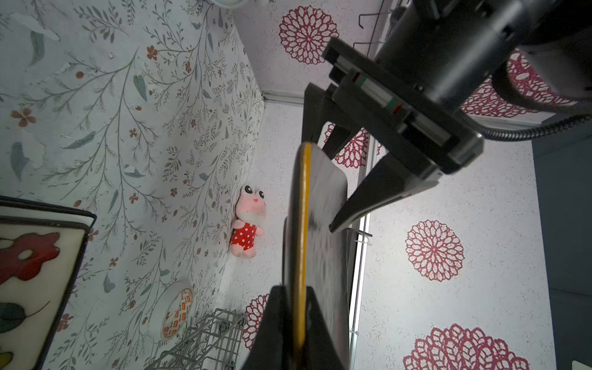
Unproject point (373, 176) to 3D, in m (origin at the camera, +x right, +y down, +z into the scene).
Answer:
(0.048, -0.002, 0.125)

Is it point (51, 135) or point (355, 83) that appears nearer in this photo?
point (355, 83)

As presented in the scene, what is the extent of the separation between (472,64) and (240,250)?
63.8 cm

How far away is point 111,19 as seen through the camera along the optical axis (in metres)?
0.236

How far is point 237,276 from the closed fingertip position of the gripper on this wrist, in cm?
67.5

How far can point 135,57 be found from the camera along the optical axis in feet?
0.888

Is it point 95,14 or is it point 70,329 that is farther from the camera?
point 70,329

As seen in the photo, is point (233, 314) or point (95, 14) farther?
point (233, 314)

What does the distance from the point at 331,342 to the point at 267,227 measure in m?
0.677

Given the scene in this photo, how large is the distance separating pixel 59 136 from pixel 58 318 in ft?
0.535

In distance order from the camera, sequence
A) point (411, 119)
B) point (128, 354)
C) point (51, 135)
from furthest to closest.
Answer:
point (128, 354) > point (51, 135) > point (411, 119)

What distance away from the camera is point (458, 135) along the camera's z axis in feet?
0.309

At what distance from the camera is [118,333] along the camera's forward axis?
311 millimetres

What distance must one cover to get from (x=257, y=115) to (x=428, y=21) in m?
0.666

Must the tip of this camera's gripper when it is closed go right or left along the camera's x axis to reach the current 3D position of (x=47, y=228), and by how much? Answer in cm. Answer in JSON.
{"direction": "left", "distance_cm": 21.1}

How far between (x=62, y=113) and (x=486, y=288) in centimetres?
96.3

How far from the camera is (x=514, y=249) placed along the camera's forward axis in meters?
0.625

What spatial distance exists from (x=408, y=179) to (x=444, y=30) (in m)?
0.070

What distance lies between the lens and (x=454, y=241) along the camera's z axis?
648 millimetres

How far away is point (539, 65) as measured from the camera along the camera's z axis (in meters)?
0.123

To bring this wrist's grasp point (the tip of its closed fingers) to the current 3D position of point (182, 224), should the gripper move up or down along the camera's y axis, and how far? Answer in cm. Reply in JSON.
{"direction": "down", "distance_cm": 3.4}

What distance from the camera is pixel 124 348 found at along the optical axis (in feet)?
1.064

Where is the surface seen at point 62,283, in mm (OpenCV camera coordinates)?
(-218, 91, 194)

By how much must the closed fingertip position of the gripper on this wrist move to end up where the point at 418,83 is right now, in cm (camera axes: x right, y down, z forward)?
(6.7, -9.8, 1.4)

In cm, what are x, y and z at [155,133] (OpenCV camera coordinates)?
(-21.3, -6.7, 32.0)

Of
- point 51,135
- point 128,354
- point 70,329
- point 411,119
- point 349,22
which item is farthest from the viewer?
point 349,22

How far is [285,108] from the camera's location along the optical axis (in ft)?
2.735
